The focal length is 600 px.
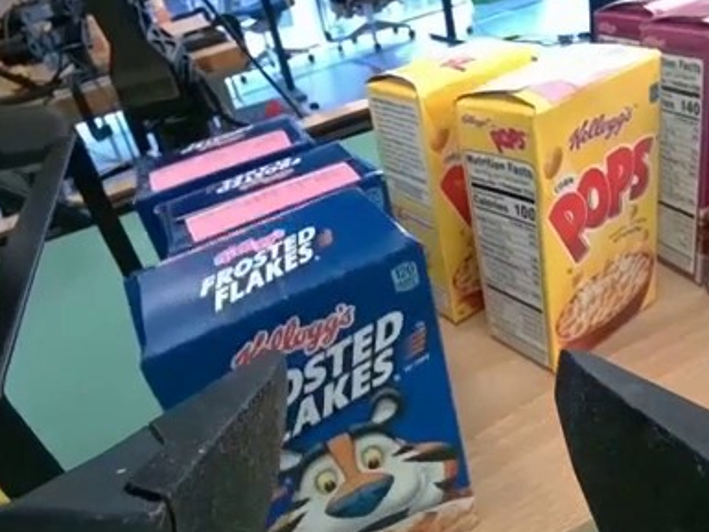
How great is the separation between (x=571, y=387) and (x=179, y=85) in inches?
22.72

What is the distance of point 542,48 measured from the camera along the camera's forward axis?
0.817 feet

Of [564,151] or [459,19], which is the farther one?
[459,19]

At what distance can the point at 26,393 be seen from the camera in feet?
1.410

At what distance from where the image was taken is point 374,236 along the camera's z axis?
0.153 meters

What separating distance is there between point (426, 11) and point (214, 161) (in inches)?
143.90

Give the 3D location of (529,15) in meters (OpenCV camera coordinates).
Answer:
(1.024, -1.459, 3.454)

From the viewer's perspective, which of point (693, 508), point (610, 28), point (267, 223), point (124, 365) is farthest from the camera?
point (124, 365)

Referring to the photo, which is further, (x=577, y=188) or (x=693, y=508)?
(x=577, y=188)

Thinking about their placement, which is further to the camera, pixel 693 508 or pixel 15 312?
pixel 15 312

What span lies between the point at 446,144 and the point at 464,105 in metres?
0.035

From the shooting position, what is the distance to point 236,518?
0.078 m

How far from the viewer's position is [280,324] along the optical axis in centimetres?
14.3

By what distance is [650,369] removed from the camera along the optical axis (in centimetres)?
24.5

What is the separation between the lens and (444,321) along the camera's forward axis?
1.011ft

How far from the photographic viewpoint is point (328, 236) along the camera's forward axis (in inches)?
6.24

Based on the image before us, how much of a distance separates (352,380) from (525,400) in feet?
0.390

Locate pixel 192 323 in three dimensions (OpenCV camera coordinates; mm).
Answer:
(-38, 13, 140)

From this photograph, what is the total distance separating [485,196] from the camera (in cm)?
24.0

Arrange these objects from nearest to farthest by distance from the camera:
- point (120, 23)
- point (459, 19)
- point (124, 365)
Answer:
point (124, 365)
point (120, 23)
point (459, 19)

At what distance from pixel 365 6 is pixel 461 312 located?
11.569 feet

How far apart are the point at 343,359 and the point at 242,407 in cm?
7.5

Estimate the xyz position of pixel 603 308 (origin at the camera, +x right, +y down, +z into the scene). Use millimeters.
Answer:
(111, 19, 260)
